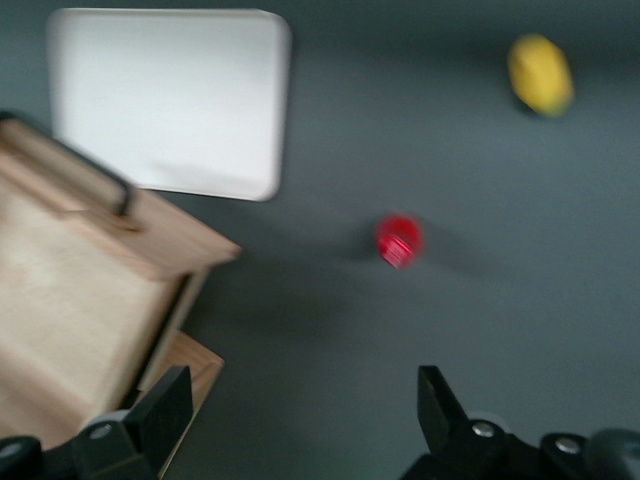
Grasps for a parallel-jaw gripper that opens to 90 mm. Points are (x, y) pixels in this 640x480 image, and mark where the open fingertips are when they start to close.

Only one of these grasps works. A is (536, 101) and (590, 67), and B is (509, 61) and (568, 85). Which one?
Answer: B

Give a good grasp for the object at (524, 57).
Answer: [[510, 91], [566, 70]]

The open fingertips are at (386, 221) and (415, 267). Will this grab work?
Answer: Yes

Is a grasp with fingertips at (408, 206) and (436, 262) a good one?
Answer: No

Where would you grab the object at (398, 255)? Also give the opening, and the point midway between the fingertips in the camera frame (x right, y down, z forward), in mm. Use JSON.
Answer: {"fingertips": [[382, 214], [418, 274]], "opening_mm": 78, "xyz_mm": [84, 5, 424]}

